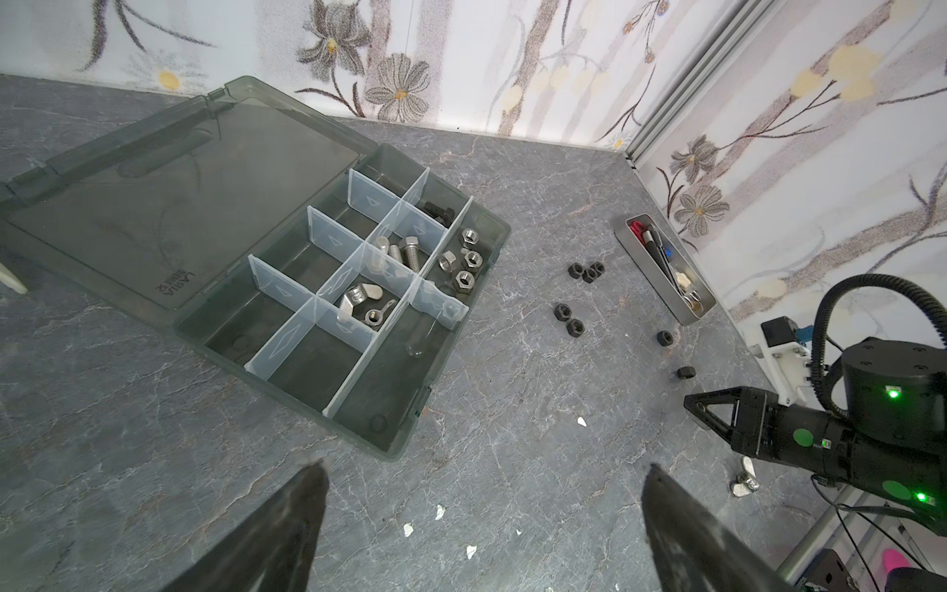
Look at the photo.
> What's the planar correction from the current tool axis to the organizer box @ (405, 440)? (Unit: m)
left 0.063 m, down 0.138 m
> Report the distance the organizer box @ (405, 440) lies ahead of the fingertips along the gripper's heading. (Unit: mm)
~133 mm
